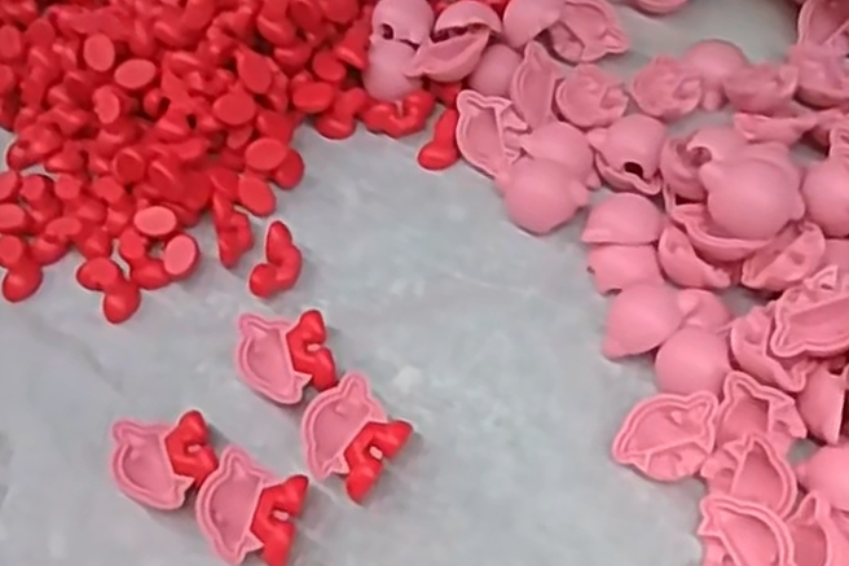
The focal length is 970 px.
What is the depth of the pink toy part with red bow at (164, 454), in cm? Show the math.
Endpoints: (111, 460), (218, 460)
Physical size ~ 3.7 cm
Apparent size = 218 - 111 = 107 px
Depth = focal length * physical size / apparent size = 970 * 3.7 / 107 = 33.5 cm
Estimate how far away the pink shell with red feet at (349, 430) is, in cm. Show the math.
Endpoints: (370, 389), (310, 472)
Physical size ~ 3.6 cm
Apparent size = sqrt((370 - 310)**2 + (472 - 389)**2) = 102 px
Depth = focal length * physical size / apparent size = 970 * 3.6 / 102 = 34.2 cm
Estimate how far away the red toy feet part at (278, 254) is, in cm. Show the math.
Endpoints: (286, 225), (258, 296)
Physical size ~ 3.0 cm
Apparent size = sqrt((286 - 258)**2 + (296 - 225)**2) = 76 px
Depth = focal length * physical size / apparent size = 970 * 3.0 / 76 = 38.3 cm
